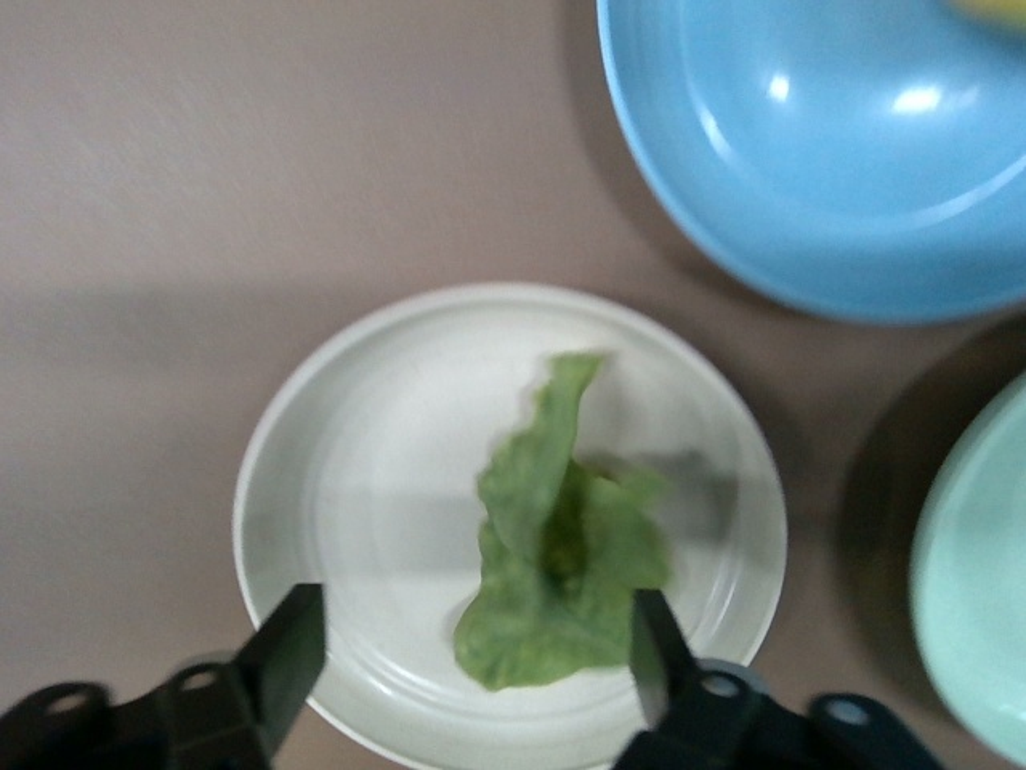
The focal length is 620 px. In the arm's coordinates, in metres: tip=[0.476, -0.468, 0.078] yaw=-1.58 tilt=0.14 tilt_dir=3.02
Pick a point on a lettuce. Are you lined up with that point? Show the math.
Lettuce: at (553, 536)
Where the gripper would land: (492, 524)
Offset right in the image ~ 0.022 m
Offset up in the image ~ -0.003 m
Image right, in the arm's axes = (cos(yaw), sin(yaw)) = (cos(-1.58), sin(-1.58)) = (-0.009, -1.000)
Image up, in the arm's axes = (-sin(yaw), cos(yaw)) = (1.000, -0.009)
Move = offset right * image right + offset up * image up = 0.022 * (-0.009, -1.000) + (-0.003) * (1.000, -0.009) = (-0.003, -0.022) m
Goal = tip + move = (0.476, -0.468) + (-0.003, -0.022) = (0.473, -0.490) m
Distance to move = sqrt((-0.003)**2 + (-0.022)**2) = 0.022 m
Lined up (within 0.02 m)? 0.022 >= 0.02, so no
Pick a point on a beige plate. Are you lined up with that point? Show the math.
Beige plate: at (339, 482)
Where the gripper would land: (492, 524)
Offset right in the image ~ -0.057 m
Offset up in the image ~ 0.013 m
Image right, in the arm's axes = (cos(yaw), sin(yaw)) = (cos(-1.58), sin(-1.58)) = (-0.009, -1.000)
Image up, in the arm's axes = (-sin(yaw), cos(yaw)) = (1.000, -0.009)
Move = offset right * image right + offset up * image up = -0.057 * (-0.009, -1.000) + 0.013 * (1.000, -0.009) = (0.014, 0.057) m
Goal = tip + move = (0.476, -0.468) + (0.014, 0.057) = (0.490, -0.411) m
Distance to move = sqrt(0.014**2 + 0.057**2) = 0.059 m
Lined up (within 0.02 m)? 0.059 >= 0.02, so no
